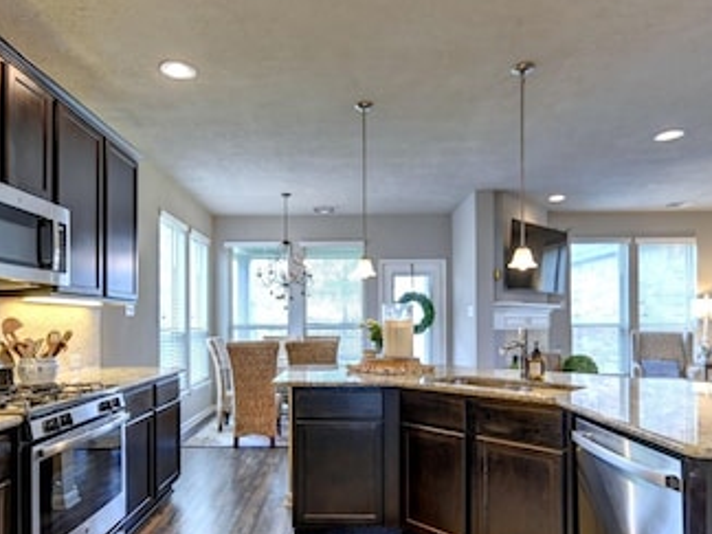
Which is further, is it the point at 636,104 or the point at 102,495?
the point at 636,104

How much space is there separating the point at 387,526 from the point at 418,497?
0.26m

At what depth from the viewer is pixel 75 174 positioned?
287cm

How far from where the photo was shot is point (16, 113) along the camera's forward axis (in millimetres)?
2366

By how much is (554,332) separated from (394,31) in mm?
5696

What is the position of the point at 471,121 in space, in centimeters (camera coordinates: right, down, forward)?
(78, -98, 406)

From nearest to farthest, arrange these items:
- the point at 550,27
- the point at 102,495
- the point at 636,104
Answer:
the point at 102,495
the point at 550,27
the point at 636,104

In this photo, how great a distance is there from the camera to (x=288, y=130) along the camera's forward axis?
13.6ft

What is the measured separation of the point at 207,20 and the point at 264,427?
3585 mm

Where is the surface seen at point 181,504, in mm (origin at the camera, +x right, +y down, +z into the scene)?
(-1173, 1591, 3401)

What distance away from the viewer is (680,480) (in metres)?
1.56

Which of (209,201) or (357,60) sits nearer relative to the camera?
(357,60)

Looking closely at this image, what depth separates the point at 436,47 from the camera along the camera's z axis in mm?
2961

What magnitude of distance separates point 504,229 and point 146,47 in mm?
4336

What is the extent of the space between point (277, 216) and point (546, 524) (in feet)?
18.2

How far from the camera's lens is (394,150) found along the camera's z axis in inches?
185

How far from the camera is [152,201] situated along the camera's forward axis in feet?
16.2

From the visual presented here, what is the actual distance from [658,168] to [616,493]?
4.36m

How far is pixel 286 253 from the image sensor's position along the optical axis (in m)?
7.32

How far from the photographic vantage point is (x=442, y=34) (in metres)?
2.83

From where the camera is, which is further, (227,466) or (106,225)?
(227,466)

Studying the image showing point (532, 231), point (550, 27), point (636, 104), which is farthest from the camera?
point (532, 231)

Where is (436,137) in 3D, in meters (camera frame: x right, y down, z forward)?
(0.58, -0.95, 4.38)
